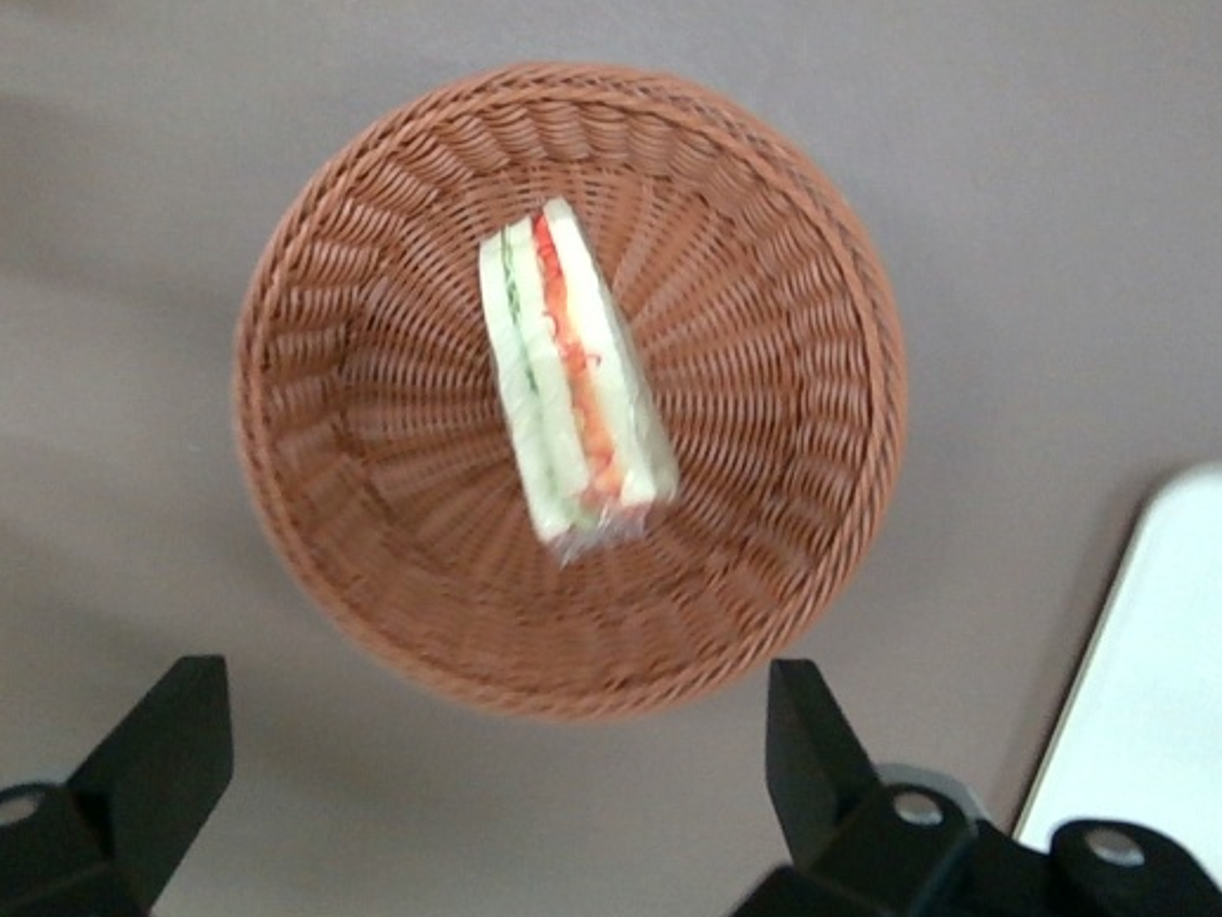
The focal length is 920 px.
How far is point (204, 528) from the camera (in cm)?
47.1
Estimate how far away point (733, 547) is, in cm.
44.9
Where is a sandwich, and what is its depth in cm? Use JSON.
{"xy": [573, 384], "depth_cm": 34.8}
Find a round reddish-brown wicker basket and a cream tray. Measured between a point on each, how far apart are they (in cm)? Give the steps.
Round reddish-brown wicker basket: at (346, 393), depth ≈ 44.6 cm
Cream tray: at (1209, 698), depth ≈ 47.1 cm
Difference across the image ≈ 46.7 cm
Depth difference = 47.1 - 44.6 = 2.5 cm
Total distance = √(difference across the image² + depth difference²) = √(46.7² + 2.5²) = 46.8 cm
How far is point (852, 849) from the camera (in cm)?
9.7
